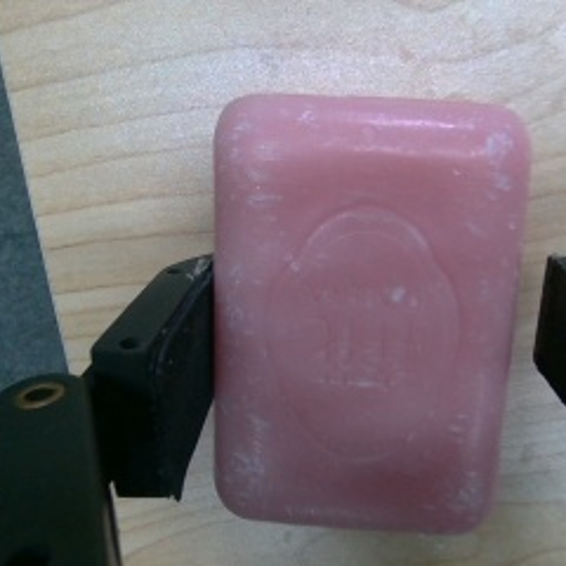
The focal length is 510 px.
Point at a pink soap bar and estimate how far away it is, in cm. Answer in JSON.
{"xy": [373, 185], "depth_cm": 7.4}
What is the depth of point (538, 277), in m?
0.111
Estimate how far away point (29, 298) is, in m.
0.819
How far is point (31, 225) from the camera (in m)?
0.798
